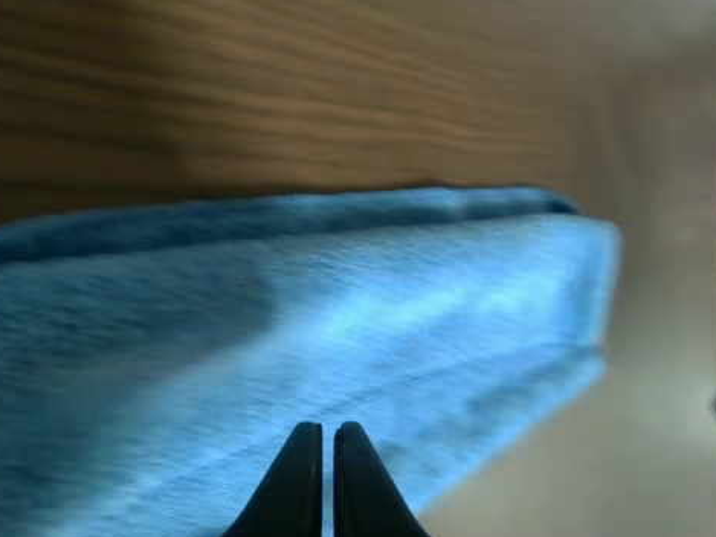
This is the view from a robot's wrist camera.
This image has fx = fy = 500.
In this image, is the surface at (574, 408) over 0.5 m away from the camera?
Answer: No.
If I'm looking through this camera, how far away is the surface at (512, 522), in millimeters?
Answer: Estimated at 272 mm.
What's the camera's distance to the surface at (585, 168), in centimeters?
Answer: Close to 34.0 cm.
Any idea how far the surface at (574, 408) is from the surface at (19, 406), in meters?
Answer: About 0.319 m apart.
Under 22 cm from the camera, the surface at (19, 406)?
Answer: Yes.
